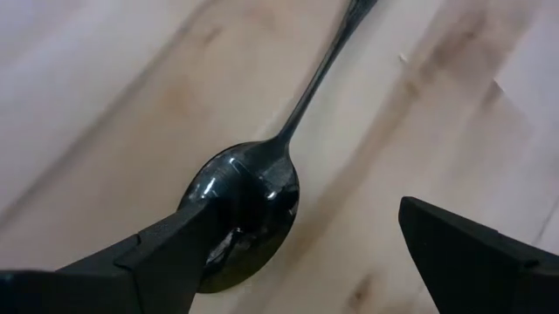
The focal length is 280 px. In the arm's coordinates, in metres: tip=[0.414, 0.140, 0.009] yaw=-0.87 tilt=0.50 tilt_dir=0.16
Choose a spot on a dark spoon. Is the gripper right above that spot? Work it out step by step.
Dark spoon: at (247, 177)
Going straight down, the gripper lands at: (296, 206)
Gap right in the image ≈ -0.022 m
Gap up in the image ≈ 0.012 m
Image right, in the arm's axes = (cos(yaw), sin(yaw)) = (cos(-0.87), sin(-0.87)) = (0.645, -0.764)
Image up, in the arm's axes = (-sin(yaw), cos(yaw)) = (0.764, 0.645)
Move = gap right * image right + gap up * image up = -0.022 * (0.645, -0.764) + 0.012 * (0.764, 0.645) = (-0.005, 0.025) m
Goal = tip + move = (0.414, 0.140) + (-0.005, 0.025) = (0.409, 0.165) m
Distance to move = sqrt((-0.005)^2 + 0.025^2) = 0.025 m
Lined up (within 0.02 m)? 0.025 >= 0.02, so no
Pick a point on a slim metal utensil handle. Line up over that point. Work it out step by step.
Slim metal utensil handle: at (352, 16)
Going straight down, the gripper lands at: (296, 206)
Gap right in the image ≈ 0.031 m
Gap up in the image ≈ 0.092 m
Image right, in the arm's axes = (cos(yaw), sin(yaw)) = (cos(-0.87), sin(-0.87)) = (0.645, -0.764)
Image up, in the arm's axes = (-sin(yaw), cos(yaw)) = (0.764, 0.645)
Move = gap right * image right + gap up * image up = 0.031 * (0.645, -0.764) + 0.092 * (0.764, 0.645) = (0.090, 0.036) m
Goal = tip + move = (0.414, 0.140) + (0.090, 0.036) = (0.504, 0.176) m
Distance to move = sqrt(0.090^2 + 0.036^2) = 0.097 m
Already lined up (within 0.02 m)? 0.097 >= 0.02, so no
